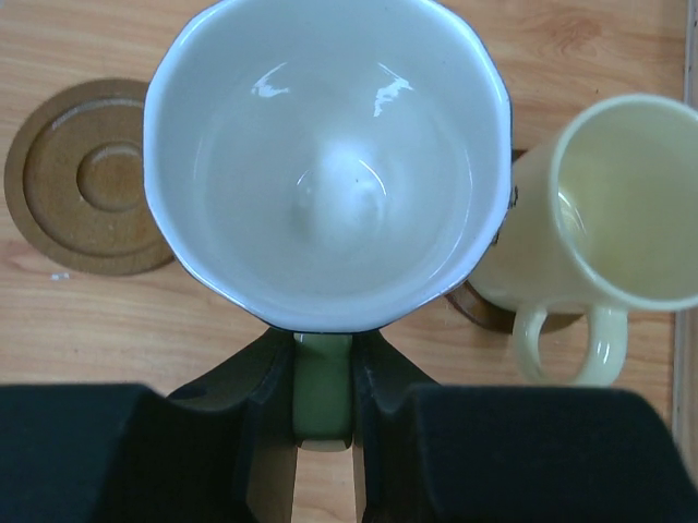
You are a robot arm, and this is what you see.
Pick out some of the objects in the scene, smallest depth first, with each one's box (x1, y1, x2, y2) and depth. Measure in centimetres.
1. cream ceramic mug: [469, 95, 698, 385], 21.9 cm
2. round wooden coaster: [4, 80, 172, 275], 22.4 cm
3. round wooden coaster: [446, 282, 581, 335], 23.5 cm

